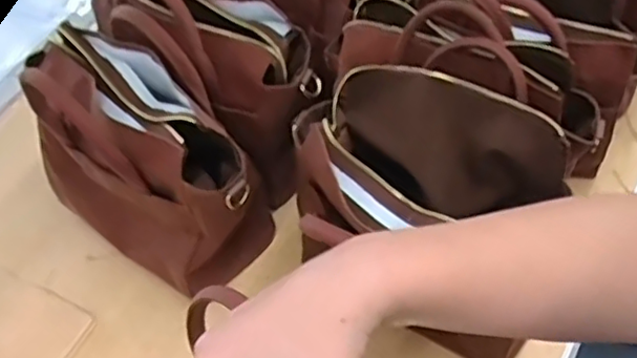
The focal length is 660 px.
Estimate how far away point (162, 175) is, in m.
0.594
